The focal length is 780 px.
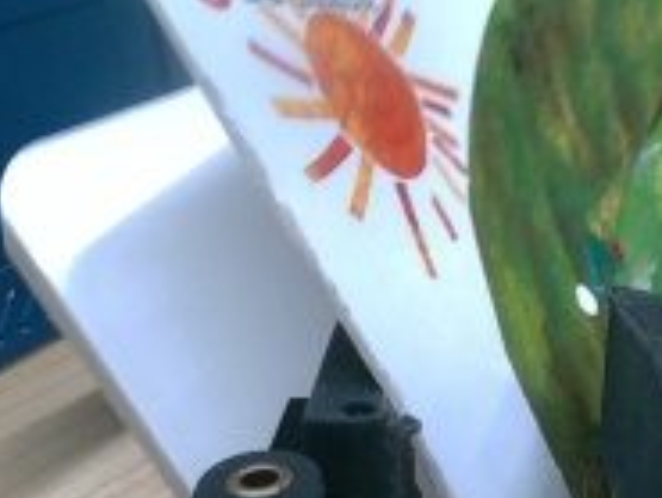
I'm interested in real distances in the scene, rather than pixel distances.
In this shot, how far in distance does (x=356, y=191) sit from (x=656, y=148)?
0.08m

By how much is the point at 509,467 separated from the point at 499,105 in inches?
2.54

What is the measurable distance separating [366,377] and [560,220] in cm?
6.4

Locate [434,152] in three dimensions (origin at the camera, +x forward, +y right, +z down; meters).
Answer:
(0.125, 0.017, -0.015)

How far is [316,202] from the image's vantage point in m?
0.11

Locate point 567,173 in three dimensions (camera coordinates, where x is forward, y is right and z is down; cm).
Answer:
(14.1, 4.4, -1.4)

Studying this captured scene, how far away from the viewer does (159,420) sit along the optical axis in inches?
4.72

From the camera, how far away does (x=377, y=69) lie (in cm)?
12.4

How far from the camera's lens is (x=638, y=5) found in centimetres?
17.2

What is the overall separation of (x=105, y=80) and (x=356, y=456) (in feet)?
0.45

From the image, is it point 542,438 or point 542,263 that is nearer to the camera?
point 542,438

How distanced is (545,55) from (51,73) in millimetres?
105

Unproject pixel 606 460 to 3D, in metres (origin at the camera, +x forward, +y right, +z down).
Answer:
(0.095, 0.036, 0.027)

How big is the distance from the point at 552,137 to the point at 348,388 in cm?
7.9

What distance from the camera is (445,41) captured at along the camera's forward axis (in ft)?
0.45

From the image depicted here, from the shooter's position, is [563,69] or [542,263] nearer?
[542,263]

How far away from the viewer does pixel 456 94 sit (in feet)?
0.44

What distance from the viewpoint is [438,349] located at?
0.11 meters

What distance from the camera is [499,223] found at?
0.418ft

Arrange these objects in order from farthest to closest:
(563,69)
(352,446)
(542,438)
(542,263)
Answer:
(563,69)
(542,263)
(542,438)
(352,446)

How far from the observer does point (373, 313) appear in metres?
0.09

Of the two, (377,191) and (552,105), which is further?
(552,105)

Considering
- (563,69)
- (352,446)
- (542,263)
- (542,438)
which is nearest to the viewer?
(352,446)
